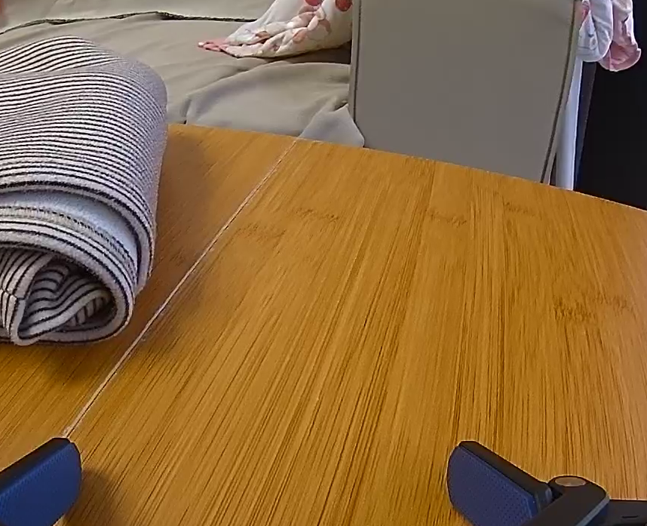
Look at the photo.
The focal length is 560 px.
point (x=88, y=355) minus point (x=64, y=478) depth - 80 millimetres
depth separation point (x=357, y=252) to point (x=179, y=107) - 412 millimetres
sensor-to-point (x=219, y=222) distance - 267 millimetres
sensor-to-point (x=460, y=347) distance - 203 millimetres
sensor-to-point (x=210, y=121) distance - 651 millimetres
